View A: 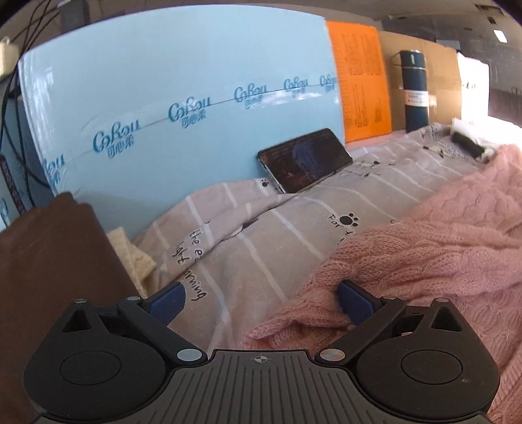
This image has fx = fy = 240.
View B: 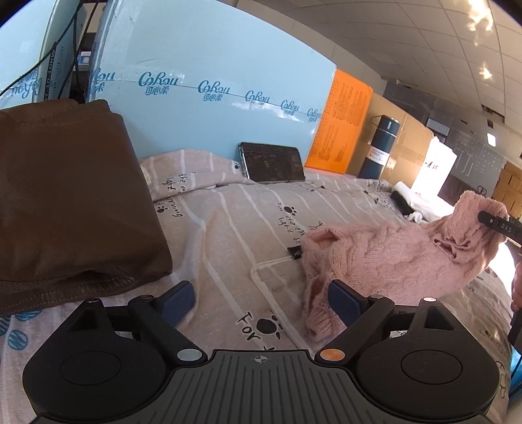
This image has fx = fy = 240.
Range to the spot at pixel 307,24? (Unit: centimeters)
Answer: 333.0
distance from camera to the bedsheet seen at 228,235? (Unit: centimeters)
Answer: 23.2
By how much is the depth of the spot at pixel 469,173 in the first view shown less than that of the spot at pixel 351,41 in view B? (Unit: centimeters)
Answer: 320.0
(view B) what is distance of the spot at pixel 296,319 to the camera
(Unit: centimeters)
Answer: 16.8
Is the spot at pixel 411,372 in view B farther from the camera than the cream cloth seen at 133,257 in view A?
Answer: no
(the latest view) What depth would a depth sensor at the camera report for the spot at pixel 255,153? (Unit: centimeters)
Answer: 40.8
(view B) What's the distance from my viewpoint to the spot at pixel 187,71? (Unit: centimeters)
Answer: 26.2
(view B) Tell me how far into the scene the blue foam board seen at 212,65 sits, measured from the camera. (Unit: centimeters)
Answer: 27.9
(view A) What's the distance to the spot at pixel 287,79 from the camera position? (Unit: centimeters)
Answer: 30.5
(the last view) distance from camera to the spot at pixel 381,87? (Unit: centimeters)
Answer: 498.9
